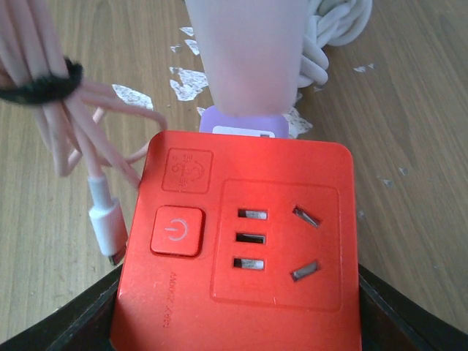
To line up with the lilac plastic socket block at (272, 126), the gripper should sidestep right.
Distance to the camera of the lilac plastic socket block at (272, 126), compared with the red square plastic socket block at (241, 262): farther.
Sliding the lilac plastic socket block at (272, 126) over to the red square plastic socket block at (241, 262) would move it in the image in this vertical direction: down.
